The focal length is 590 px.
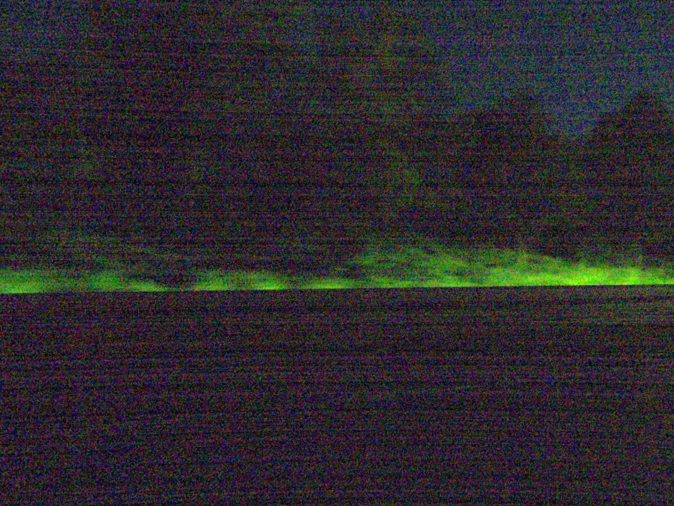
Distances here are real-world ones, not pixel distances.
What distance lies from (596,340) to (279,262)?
24156mm

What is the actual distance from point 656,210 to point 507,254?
11.5 m

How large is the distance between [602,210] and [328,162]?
2399 centimetres

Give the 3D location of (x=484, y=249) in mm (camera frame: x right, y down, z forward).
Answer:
(11401, -246, 44313)

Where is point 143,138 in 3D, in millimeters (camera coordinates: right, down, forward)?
(-10773, -6223, 35269)

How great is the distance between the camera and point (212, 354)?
757cm

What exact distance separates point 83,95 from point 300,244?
14019 mm

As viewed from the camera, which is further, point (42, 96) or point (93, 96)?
point (93, 96)

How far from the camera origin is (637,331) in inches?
341

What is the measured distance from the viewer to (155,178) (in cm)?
3531

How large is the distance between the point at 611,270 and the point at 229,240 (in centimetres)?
2618

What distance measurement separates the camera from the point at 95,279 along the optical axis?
21.0m

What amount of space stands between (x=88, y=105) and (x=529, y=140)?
26.4 m

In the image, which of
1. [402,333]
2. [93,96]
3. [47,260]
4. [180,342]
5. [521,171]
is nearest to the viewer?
[180,342]

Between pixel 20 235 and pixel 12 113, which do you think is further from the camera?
pixel 12 113

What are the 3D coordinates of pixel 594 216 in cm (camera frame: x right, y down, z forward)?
(1986, -275, 4339)

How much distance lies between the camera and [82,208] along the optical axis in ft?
128

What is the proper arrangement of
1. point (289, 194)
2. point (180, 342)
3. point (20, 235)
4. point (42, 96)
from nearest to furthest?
point (180, 342)
point (20, 235)
point (42, 96)
point (289, 194)

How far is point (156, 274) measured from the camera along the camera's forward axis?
26.7 meters

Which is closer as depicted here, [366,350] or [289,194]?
[366,350]

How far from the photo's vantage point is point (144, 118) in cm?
3523

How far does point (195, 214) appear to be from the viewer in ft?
137

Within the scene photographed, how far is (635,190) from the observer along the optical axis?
135ft
